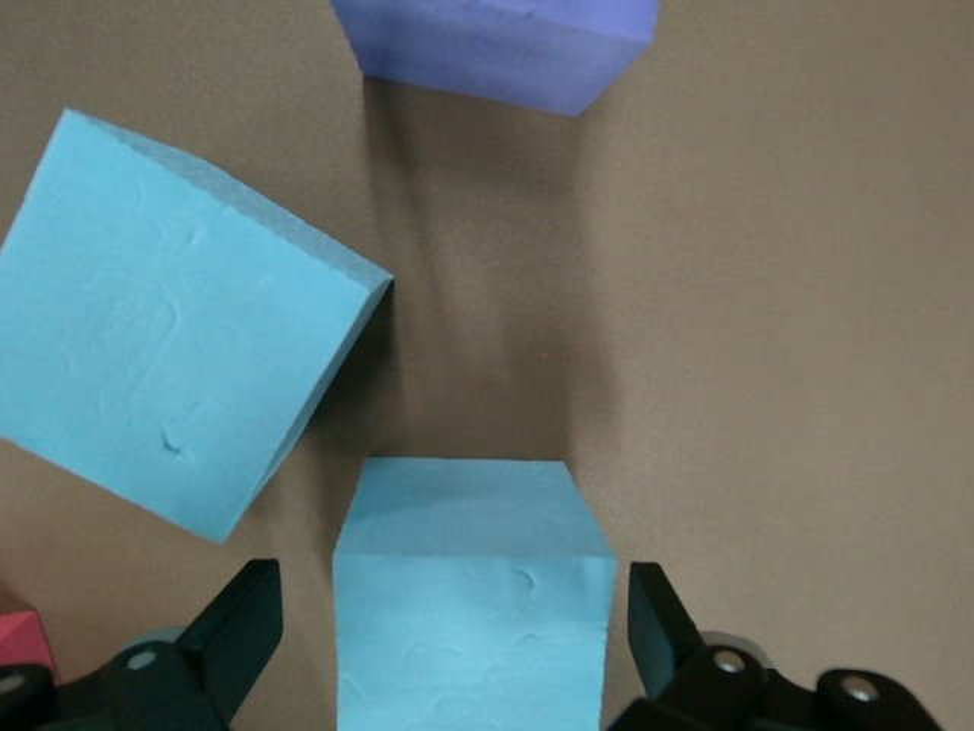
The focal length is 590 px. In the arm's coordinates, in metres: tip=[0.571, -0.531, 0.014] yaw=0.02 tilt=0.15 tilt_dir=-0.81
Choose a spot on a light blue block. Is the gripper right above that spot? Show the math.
Light blue block: pixel (475, 564)
Spot straight below the gripper: (454, 595)
Offset right in the image ≈ 0.004 m
Offset up in the image ≈ 0.030 m
Image right, in the arm's axes = (cos(yaw), sin(yaw)) = (cos(0.02), sin(0.02)) = (1.000, 0.020)
Image up, in the arm's axes = (-sin(yaw), cos(yaw)) = (-0.020, 1.000)
Move = offset right × image right + offset up × image up = 0.004 × (1.000, 0.020) + 0.030 × (-0.020, 1.000) = (0.003, 0.030) m
New position = tip + move = (0.571, -0.531) + (0.003, 0.030) = (0.574, -0.501) m
Length of the move = √(0.003² + 0.030²) = 0.030 m
Lined up (within 0.02 m)? 0.030 ≥ 0.02, so no
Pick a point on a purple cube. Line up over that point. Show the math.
Purple cube: pixel (542, 54)
Spot straight below the gripper: (454, 595)
Offset right in the image ≈ 0.022 m
Offset up in the image ≈ 0.134 m
Image right, in the arm's axes = (cos(yaw), sin(yaw)) = (cos(0.02), sin(0.02)) = (1.000, 0.020)
Image up, in the arm's axes = (-sin(yaw), cos(yaw)) = (-0.020, 1.000)
Move = offset right × image right + offset up × image up = 0.022 × (1.000, 0.020) + 0.134 × (-0.020, 1.000) = (0.019, 0.134) m
New position = tip + move = (0.571, -0.531) + (0.019, 0.134) = (0.590, -0.397) m
Length of the move = √(0.019² + 0.134²) = 0.135 m
Lined up before moving (within 0.02 m)? 0.135 ≥ 0.02, so no
